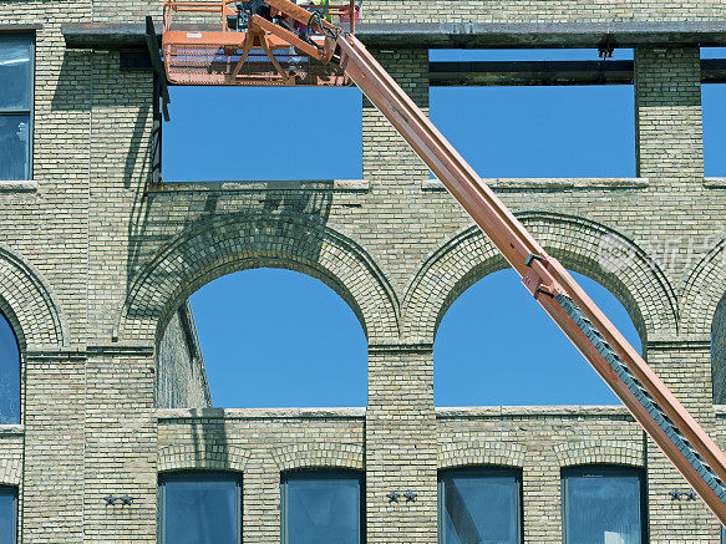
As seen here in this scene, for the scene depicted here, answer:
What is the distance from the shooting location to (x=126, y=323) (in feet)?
102

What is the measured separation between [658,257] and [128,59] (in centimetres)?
844

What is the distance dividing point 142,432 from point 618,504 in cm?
687

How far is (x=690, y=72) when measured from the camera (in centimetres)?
3179

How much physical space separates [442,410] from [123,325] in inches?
189

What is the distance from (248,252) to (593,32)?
6.03 m

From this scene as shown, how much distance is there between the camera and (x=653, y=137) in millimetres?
31551

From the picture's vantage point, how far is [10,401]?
30.9 metres

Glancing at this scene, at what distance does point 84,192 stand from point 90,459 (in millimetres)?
4021

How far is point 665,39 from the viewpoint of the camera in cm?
3146

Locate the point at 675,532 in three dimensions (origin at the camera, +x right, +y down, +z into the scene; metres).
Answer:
(4.41, 3.67, 29.96)

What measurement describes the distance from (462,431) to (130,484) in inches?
189

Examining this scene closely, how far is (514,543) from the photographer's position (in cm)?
3008

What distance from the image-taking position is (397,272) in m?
31.0

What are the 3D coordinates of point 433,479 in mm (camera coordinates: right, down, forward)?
(1006, 2948, 30146)

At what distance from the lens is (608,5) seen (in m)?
31.9

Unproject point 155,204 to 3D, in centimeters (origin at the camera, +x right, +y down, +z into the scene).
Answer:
(-307, -99, 3142)

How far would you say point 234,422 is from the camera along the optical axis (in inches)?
1198
